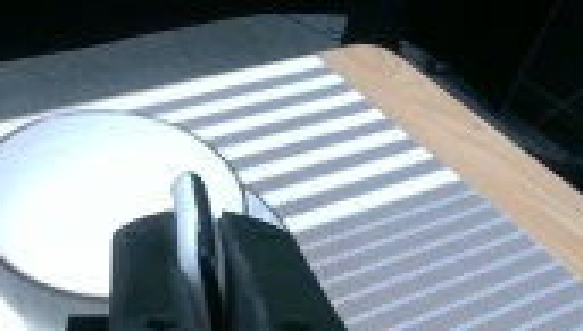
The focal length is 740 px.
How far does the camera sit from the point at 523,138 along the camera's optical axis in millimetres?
1706

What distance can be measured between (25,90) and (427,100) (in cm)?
119.4

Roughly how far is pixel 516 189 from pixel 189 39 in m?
1.455

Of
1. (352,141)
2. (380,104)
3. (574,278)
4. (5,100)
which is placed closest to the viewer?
(574,278)

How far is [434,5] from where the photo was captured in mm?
1550

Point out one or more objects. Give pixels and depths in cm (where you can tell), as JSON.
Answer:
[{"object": "spoon", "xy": [192, 226]}, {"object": "white bowl", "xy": [93, 199], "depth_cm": 33.4}]

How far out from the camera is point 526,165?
511 millimetres

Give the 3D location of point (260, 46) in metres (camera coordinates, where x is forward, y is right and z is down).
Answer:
(1.880, -0.084, -0.288)

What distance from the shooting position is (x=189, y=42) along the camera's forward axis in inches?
72.19

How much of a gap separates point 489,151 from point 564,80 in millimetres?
984

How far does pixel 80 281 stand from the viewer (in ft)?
0.946

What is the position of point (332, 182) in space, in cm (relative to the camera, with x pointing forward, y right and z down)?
(45.5, 2.2, 1.1)

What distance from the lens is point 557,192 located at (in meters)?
0.495

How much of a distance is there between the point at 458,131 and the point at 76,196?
285 mm

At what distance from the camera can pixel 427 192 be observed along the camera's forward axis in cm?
46.6

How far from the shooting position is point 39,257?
0.296m

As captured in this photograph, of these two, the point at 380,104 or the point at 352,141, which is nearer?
the point at 352,141
